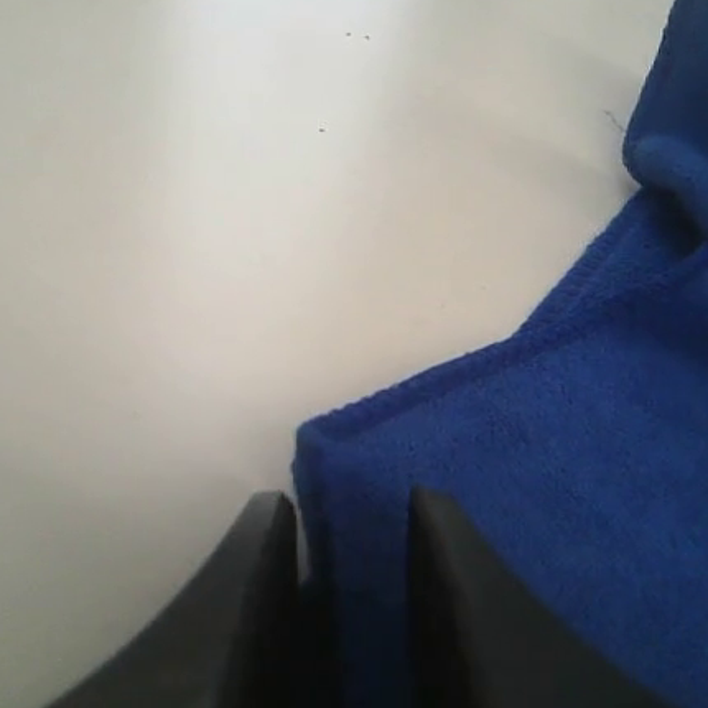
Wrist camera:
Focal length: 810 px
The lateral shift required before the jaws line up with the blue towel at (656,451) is 6.1 centimetres to the right.
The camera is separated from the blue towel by 16.2 centimetres.
